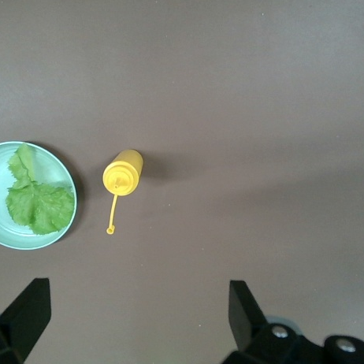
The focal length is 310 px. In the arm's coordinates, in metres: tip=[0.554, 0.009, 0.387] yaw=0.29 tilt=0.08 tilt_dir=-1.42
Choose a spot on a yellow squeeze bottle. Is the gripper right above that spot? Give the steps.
Yellow squeeze bottle: at (123, 173)
Going straight down, the gripper lands at: (156, 167)
Offset right in the picture ~ -0.041 m
Offset up in the picture ~ 0.017 m
Picture right, in the arm's axes = (cos(yaw), sin(yaw)) = (cos(0.29), sin(0.29)) = (0.958, 0.286)
Picture up, in the arm's axes = (-sin(yaw), cos(yaw)) = (-0.286, 0.958)
Move = offset right * picture right + offset up * picture up = -0.041 * (0.958, 0.286) + 0.017 * (-0.286, 0.958) = (-0.044, 0.005) m
Goal = tip + move = (0.554, 0.009) + (-0.044, 0.005) = (0.510, 0.014) m
Length of the move = sqrt((-0.044)**2 + 0.005**2) = 0.044 m
Lined up (within 0.02 m)? 0.044 >= 0.02, so no
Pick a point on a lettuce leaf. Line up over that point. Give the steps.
Lettuce leaf: at (35, 202)
Going straight down, the gripper lands at: (156, 167)
Offset right in the picture ~ -0.218 m
Offset up in the picture ~ -0.061 m
Picture right, in the arm's axes = (cos(yaw), sin(yaw)) = (cos(0.29), sin(0.29)) = (0.958, 0.286)
Picture up, in the arm's axes = (-sin(yaw), cos(yaw)) = (-0.286, 0.958)
Move = offset right * picture right + offset up * picture up = -0.218 * (0.958, 0.286) + (-0.061) * (-0.286, 0.958) = (-0.191, -0.121) m
Goal = tip + move = (0.554, 0.009) + (-0.191, -0.121) = (0.363, -0.112) m
Length of the move = sqrt((-0.191)**2 + (-0.121)**2) = 0.226 m
Lined up already (within 0.02 m)? 0.226 >= 0.02, so no
